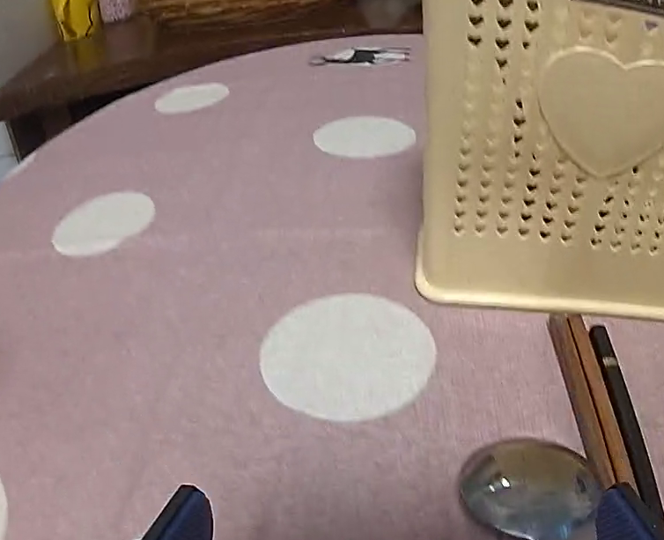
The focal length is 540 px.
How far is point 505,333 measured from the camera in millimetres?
218

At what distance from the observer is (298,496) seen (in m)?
0.168

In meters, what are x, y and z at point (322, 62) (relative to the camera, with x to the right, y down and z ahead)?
(-0.014, -0.212, 0.525)

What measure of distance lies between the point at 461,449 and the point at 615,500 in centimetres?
8.7

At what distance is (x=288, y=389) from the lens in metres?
0.204

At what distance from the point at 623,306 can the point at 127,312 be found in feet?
0.758

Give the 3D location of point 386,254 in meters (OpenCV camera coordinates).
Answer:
(0.026, -0.008, 0.266)

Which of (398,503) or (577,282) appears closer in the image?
(398,503)

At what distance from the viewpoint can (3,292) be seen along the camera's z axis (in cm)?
27.3

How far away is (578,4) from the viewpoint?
14.4 cm

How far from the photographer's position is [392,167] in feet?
1.098

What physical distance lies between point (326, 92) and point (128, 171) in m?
0.182

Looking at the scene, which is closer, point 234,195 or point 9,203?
point 234,195

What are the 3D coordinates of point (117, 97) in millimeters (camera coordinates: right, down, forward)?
(-303, -246, 693)

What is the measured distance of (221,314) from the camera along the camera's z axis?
24.2 cm

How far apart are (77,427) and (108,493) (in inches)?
1.47

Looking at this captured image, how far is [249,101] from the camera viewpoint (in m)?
0.447

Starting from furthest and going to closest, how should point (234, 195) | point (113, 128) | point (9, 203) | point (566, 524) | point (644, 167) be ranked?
point (113, 128) > point (9, 203) > point (234, 195) > point (644, 167) > point (566, 524)

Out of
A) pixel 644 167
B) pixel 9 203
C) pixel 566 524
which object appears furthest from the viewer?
pixel 9 203

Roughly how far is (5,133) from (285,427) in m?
0.788

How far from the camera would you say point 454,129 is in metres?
0.183

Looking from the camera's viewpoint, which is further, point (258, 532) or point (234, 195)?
point (234, 195)

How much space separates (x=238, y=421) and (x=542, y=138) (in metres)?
0.152
